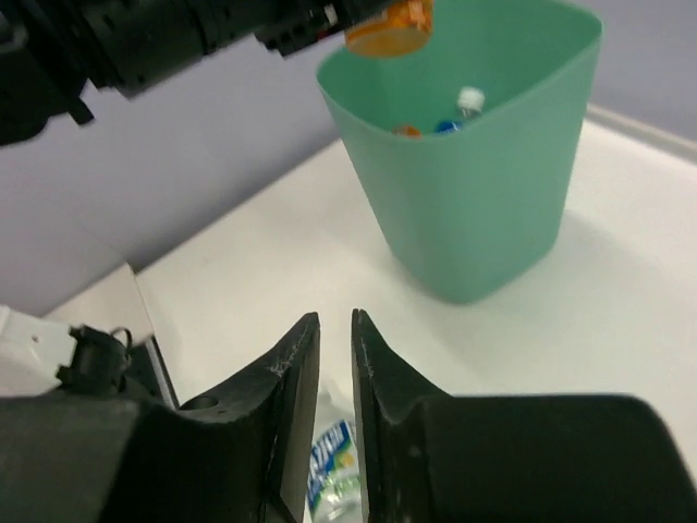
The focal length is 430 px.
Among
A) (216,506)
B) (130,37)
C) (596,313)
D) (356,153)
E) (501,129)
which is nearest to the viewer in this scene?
(216,506)

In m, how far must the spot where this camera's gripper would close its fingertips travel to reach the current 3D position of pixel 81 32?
0.19

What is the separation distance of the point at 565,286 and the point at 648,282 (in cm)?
8.2

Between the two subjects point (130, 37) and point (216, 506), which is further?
point (130, 37)

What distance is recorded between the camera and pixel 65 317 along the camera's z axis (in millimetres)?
705

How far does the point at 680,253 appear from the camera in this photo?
0.47 meters

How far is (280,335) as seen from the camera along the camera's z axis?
4.63 inches

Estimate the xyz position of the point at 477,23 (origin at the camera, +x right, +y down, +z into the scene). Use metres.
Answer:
(0.132, -0.252, 0.445)

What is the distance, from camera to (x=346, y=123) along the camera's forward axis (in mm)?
357

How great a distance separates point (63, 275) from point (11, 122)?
56.8 centimetres

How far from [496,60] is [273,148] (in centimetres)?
42.4

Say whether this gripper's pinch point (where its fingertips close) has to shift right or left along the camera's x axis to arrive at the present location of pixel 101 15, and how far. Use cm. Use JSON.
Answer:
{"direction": "left", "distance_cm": 11.4}

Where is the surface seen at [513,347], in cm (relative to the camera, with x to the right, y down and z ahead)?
(17.4, 8.8, 45.8)

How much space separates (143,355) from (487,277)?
47.2 centimetres

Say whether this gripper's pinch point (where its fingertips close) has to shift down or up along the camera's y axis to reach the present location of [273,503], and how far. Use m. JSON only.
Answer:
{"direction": "down", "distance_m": 0.030}

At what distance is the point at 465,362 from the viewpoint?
46.3 centimetres

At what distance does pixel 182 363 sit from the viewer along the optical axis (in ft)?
1.89

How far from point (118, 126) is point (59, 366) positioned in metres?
0.36

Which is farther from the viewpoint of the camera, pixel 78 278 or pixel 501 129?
pixel 78 278

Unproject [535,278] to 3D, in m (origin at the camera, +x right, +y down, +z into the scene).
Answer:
(0.215, 0.016, 0.501)

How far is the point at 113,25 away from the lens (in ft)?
0.68

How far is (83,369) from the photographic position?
431mm

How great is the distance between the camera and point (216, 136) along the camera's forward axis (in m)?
0.70

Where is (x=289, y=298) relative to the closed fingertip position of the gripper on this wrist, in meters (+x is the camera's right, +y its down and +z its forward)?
(-0.079, 0.026, 0.441)

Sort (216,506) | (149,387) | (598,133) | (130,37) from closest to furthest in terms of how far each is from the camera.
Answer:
(216,506)
(130,37)
(149,387)
(598,133)

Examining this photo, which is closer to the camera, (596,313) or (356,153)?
(356,153)

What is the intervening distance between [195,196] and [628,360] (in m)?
0.66
